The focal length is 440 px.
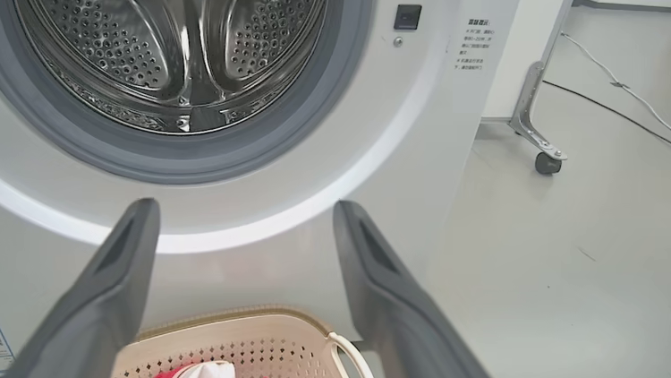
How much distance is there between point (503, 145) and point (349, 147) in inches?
37.13

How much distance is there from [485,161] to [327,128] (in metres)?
0.847

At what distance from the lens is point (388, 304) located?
76mm

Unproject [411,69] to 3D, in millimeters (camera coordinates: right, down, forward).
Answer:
(69, -109, 414)

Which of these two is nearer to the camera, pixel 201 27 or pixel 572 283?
pixel 201 27

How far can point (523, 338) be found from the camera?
28.37 inches

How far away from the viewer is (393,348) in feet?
0.240

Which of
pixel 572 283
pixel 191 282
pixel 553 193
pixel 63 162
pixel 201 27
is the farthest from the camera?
pixel 553 193

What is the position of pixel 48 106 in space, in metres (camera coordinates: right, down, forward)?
(-0.244, -0.070, 0.334)

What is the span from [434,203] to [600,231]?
66.0 cm

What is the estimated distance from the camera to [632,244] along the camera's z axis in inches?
38.29

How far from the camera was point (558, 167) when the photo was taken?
1.154 metres

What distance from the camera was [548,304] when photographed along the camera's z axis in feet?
2.607

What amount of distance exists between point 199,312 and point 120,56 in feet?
1.487

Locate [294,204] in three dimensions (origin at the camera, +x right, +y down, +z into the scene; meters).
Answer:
(-0.043, 0.018, 0.463)

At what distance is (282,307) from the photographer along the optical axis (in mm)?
494

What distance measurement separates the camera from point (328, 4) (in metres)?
0.374

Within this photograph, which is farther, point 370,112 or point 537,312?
point 537,312

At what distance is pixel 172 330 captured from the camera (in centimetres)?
45.1

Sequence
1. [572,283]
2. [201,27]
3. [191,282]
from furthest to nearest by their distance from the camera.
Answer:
[572,283]
[201,27]
[191,282]

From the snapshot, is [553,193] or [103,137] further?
[553,193]

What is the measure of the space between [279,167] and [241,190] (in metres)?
0.046

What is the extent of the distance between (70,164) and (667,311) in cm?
94.3
